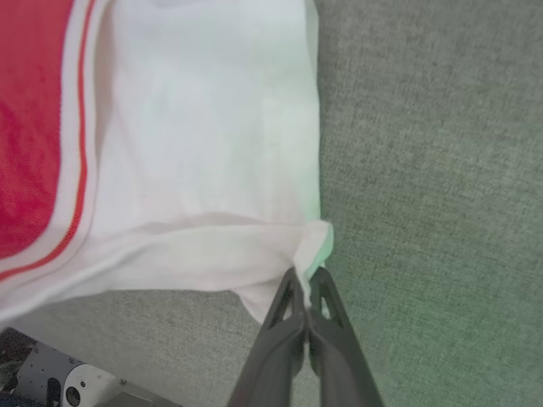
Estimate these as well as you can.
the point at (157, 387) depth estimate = 6 in
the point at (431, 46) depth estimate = 3 in
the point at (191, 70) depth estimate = 4 in
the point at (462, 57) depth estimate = 3 in
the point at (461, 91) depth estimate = 3 in
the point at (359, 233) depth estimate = 4 in
